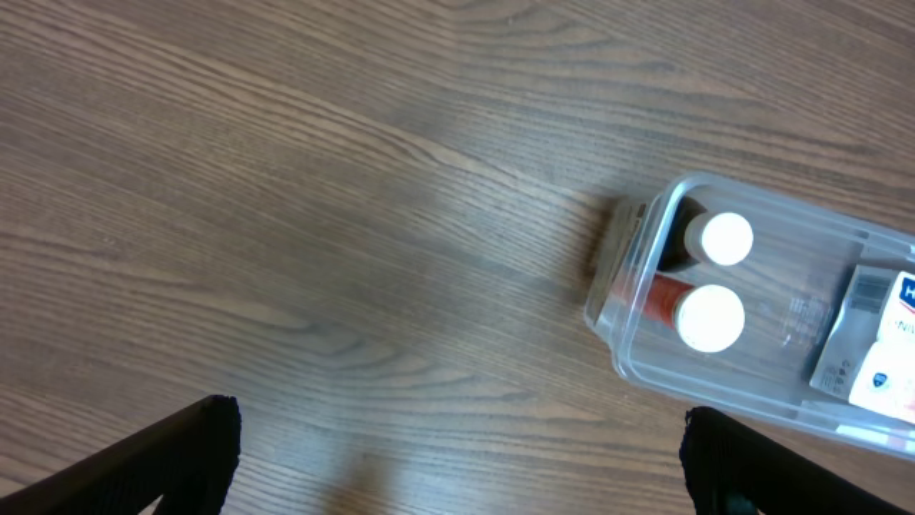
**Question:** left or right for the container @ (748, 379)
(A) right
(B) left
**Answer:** (A)

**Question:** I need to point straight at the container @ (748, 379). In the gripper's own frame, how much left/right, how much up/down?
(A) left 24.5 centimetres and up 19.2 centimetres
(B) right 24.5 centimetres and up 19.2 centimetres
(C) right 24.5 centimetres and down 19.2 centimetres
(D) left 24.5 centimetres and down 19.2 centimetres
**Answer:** (C)

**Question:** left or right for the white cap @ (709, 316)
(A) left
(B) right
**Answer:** (B)

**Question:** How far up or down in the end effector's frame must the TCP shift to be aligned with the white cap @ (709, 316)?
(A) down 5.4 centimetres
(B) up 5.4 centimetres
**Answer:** (A)

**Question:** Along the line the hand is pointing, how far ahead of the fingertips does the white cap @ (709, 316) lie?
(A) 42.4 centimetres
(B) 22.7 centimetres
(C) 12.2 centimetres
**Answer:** (C)

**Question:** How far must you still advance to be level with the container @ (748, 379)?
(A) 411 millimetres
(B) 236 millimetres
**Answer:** (B)

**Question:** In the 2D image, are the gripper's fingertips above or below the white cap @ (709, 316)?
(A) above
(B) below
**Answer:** (B)

